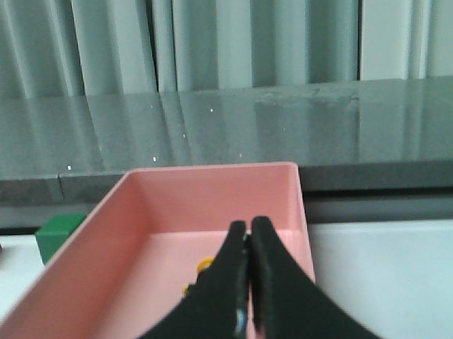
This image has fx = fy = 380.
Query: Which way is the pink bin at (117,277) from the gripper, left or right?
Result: My answer: left.
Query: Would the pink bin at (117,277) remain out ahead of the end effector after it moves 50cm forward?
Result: Nope
